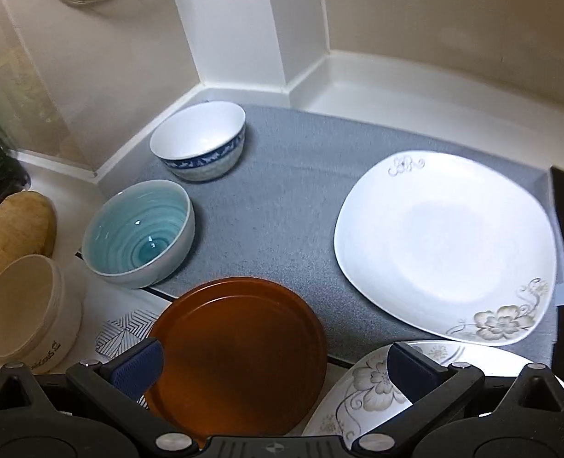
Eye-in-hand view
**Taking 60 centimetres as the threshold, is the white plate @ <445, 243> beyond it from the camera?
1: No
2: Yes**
1: No

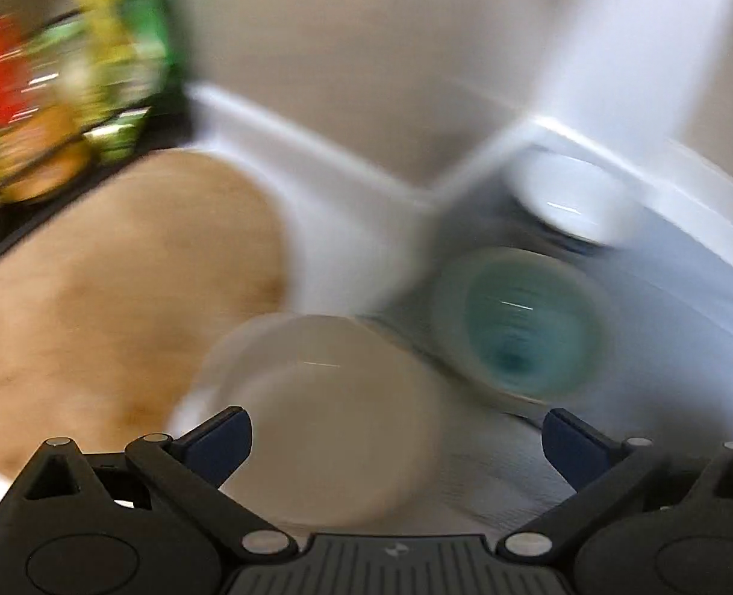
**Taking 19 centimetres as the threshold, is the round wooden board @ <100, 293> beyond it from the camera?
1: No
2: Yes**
2: Yes

